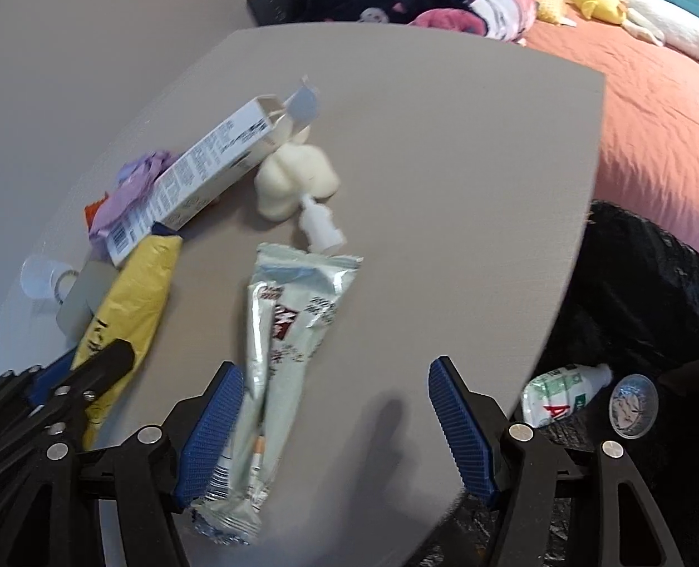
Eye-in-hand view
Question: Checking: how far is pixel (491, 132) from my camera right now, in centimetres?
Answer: 19.2

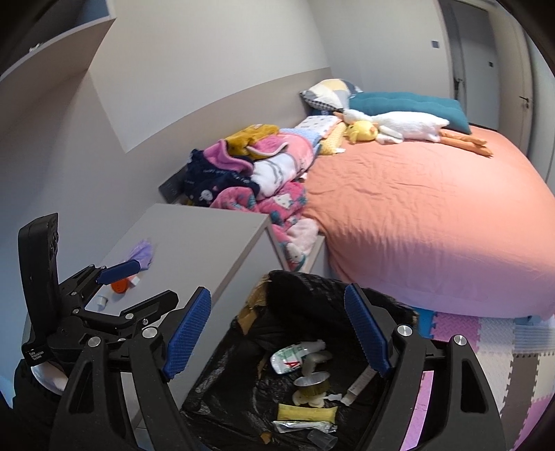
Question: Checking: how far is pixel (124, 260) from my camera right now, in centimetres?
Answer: 48.7

